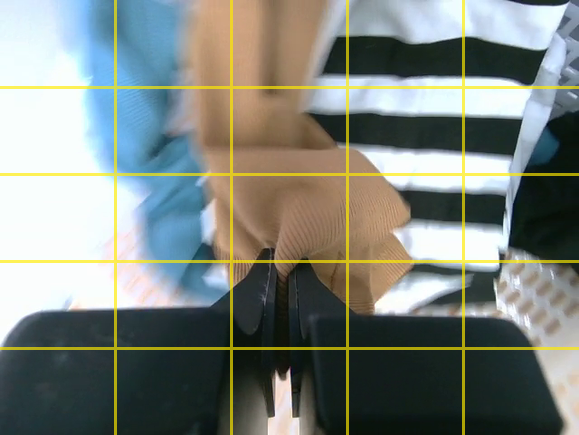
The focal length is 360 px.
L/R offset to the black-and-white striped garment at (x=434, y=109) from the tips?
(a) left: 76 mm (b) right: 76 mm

b

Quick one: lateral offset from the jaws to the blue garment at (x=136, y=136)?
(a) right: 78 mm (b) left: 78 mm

b

